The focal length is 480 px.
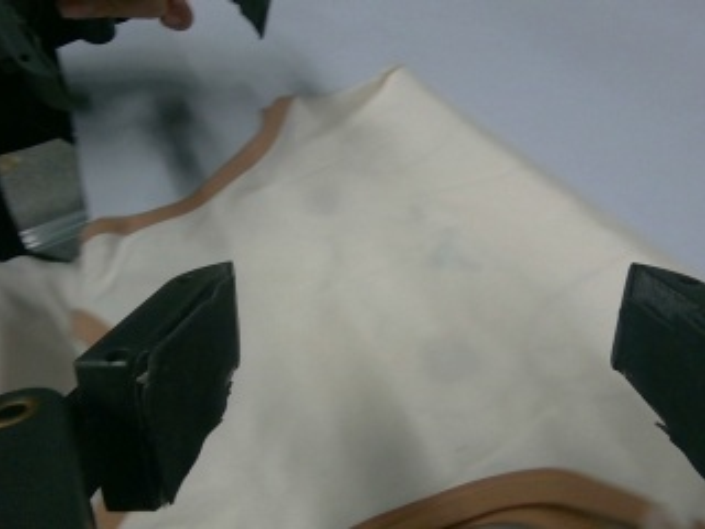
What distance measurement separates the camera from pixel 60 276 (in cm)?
30.2

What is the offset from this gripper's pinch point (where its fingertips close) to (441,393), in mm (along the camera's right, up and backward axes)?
(19, -42, -67)

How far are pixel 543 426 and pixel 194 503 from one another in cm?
12.4

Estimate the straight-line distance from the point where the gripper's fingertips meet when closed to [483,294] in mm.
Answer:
102

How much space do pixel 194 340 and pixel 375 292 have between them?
14.3cm

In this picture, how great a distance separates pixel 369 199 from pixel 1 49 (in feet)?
0.537

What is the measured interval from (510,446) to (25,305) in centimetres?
25.8

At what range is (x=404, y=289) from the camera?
0.699 feet

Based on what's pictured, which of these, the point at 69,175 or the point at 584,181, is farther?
the point at 69,175

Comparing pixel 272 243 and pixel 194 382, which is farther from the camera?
pixel 272 243

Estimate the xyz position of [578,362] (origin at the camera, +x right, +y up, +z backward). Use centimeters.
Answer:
(8.6, -3.7, -17.8)

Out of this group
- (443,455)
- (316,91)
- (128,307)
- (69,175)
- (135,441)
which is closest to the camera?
(135,441)

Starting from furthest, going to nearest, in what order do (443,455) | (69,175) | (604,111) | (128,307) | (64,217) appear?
1. (69,175)
2. (64,217)
3. (604,111)
4. (128,307)
5. (443,455)

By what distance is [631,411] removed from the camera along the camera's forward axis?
163mm

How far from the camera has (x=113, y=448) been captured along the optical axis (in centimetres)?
6.4

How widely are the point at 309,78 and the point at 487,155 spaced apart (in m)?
0.157

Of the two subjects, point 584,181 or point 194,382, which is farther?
point 584,181

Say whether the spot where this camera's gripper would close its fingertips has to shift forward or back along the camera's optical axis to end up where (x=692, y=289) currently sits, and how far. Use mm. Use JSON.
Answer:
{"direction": "back", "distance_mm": 34}

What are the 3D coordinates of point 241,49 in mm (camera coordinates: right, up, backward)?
(-91, 178, -400)

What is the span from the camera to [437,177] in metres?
0.259

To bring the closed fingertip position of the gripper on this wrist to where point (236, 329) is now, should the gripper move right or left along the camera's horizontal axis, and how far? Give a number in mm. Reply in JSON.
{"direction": "left", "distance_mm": 37}

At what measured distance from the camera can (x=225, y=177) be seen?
0.938 feet

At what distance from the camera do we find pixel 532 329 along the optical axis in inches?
7.47

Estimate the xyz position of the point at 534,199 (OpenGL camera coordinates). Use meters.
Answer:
(0.092, 0.033, -0.237)

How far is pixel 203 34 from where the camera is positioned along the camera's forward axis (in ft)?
1.411

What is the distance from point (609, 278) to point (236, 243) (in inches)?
6.96

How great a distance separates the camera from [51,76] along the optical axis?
188mm
